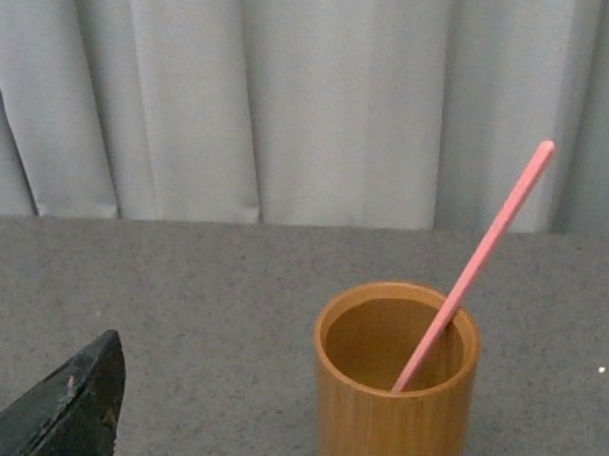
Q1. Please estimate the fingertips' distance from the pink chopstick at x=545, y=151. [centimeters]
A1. 23.5 cm

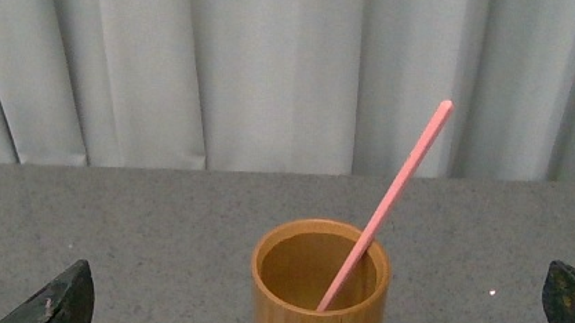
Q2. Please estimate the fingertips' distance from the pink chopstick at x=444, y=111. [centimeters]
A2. 23.7 cm

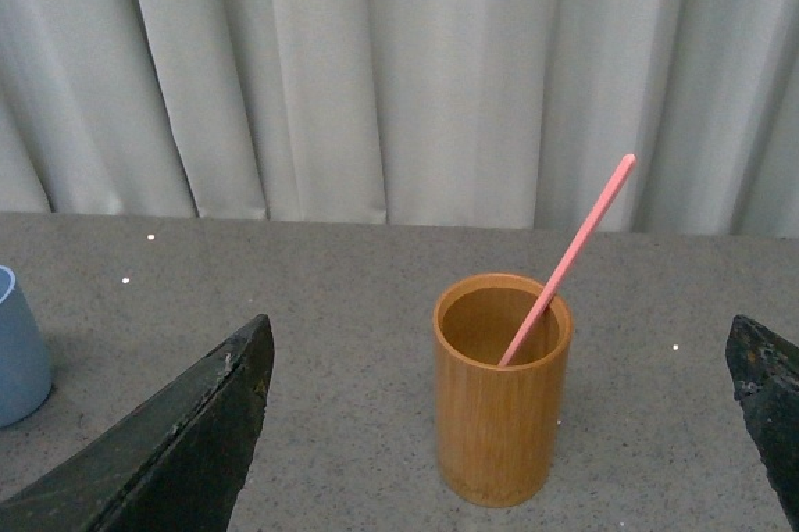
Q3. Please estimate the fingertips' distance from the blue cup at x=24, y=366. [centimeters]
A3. 44.5 cm

